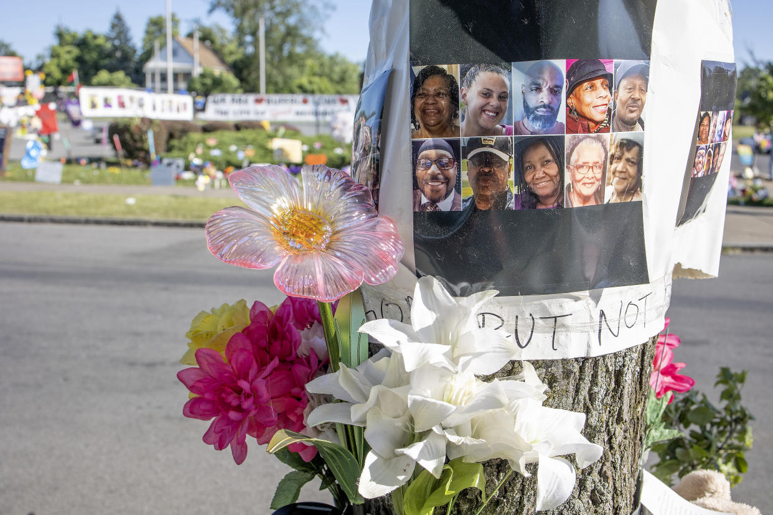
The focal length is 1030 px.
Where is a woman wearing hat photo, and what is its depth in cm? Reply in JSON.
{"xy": [588, 97], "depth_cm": 90.0}
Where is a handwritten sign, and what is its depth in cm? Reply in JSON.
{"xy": [561, 320], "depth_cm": 93.2}
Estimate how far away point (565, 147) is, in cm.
90.2
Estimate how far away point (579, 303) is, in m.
0.932
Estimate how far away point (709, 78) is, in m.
0.977
